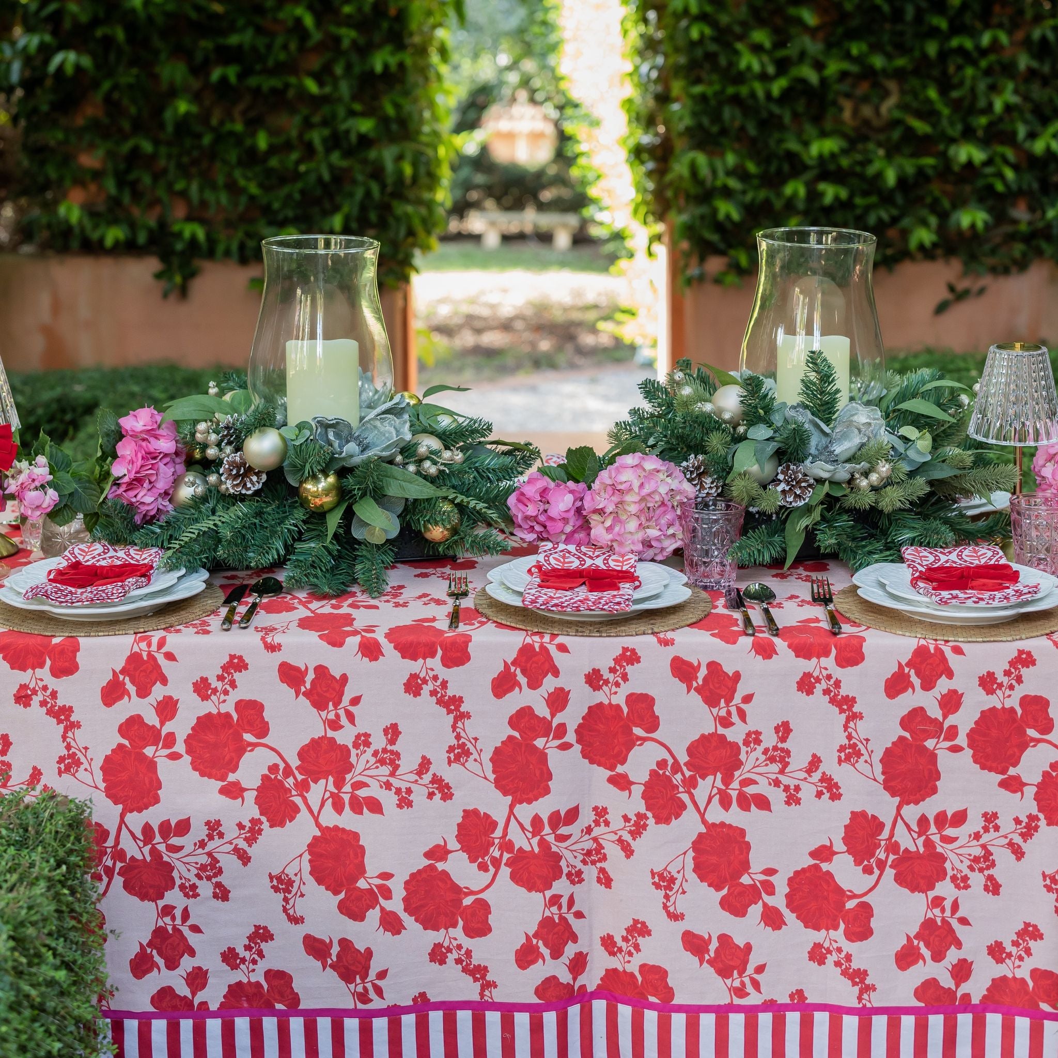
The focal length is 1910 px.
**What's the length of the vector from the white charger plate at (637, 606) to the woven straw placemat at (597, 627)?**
0.07 metres.

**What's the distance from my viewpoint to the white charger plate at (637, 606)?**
3.00 metres.

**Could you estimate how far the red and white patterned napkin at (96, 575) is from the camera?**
3.06 metres.

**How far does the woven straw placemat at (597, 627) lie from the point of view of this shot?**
2.99 metres.

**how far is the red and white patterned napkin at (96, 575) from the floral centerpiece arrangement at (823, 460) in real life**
1.22 metres.

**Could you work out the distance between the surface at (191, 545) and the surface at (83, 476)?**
0.29 metres.

